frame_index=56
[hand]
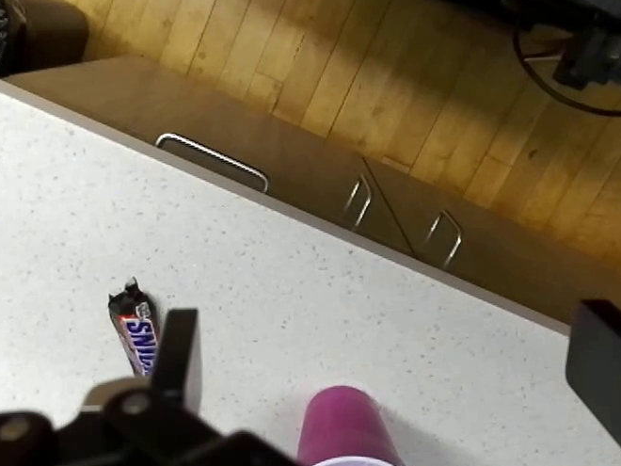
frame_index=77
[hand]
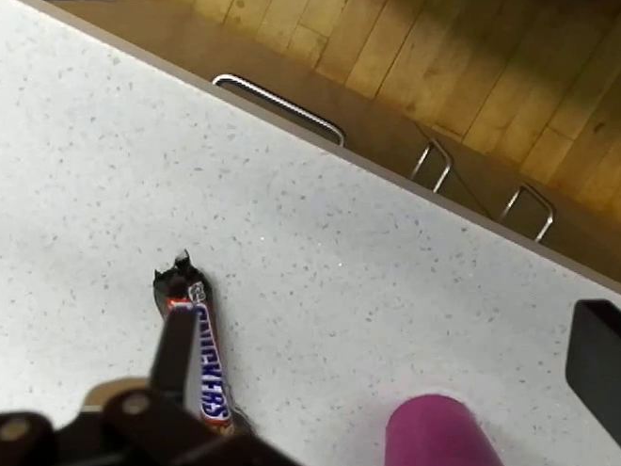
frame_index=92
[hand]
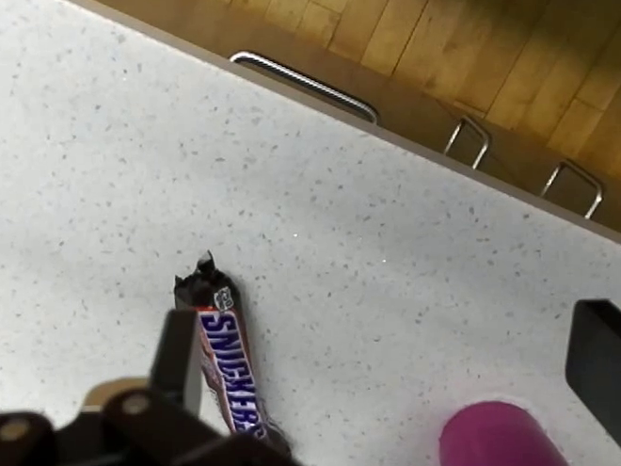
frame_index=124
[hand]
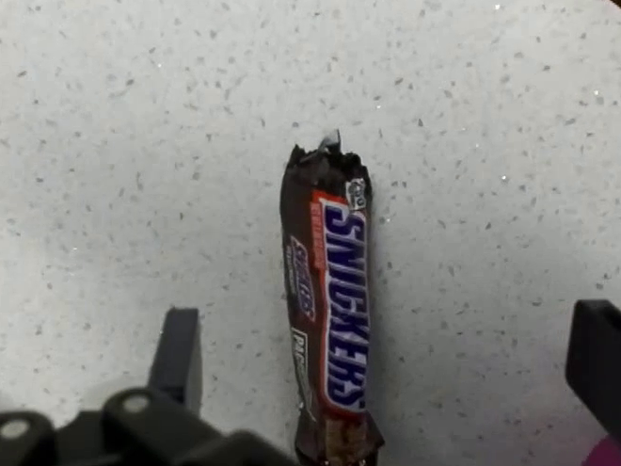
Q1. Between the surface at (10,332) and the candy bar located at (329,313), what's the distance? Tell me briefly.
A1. Estimated: 13.2 cm.

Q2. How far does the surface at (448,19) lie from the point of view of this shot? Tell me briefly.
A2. About 24.5 cm from the camera.

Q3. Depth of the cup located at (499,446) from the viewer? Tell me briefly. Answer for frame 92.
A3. I'd say 34.9 cm.

